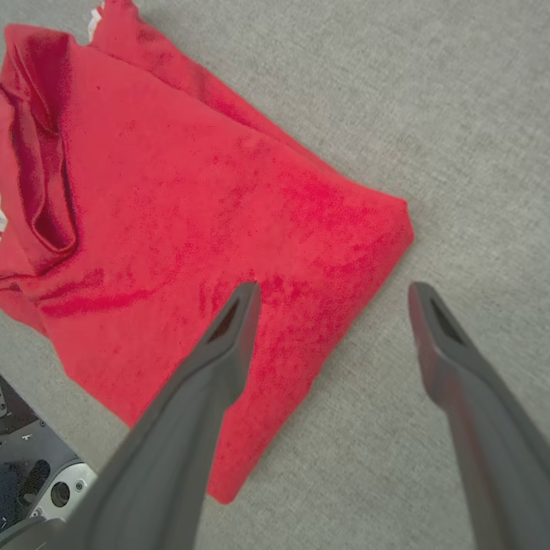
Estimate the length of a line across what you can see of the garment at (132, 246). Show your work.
Physical size ≈ 15.4 cm
Endpoints: (55, 351), (241, 98)
Size in the image = √((241 - 55)² + (351 - 98)²) = 314 px
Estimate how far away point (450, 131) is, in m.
0.180
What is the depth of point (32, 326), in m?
0.200
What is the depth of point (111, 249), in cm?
17.1
